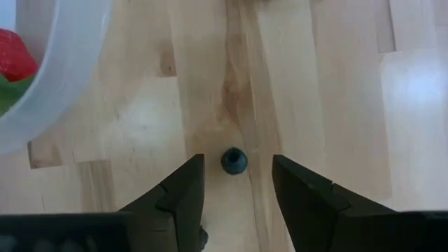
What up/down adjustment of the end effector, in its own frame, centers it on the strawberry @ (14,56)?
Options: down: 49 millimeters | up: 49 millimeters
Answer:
up: 49 millimeters
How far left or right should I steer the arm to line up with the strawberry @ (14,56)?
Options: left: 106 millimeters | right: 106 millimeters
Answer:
left: 106 millimeters
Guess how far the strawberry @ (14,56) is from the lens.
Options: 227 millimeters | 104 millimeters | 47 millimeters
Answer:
104 millimeters
